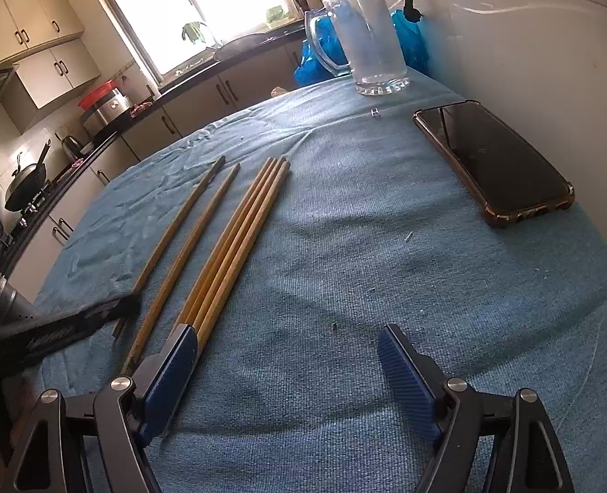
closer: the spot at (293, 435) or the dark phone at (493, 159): the spot at (293, 435)
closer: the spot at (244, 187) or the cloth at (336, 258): the cloth at (336, 258)
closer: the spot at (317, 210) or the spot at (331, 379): the spot at (331, 379)
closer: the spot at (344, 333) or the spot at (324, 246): the spot at (344, 333)
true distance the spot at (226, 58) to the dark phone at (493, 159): 1.52 metres
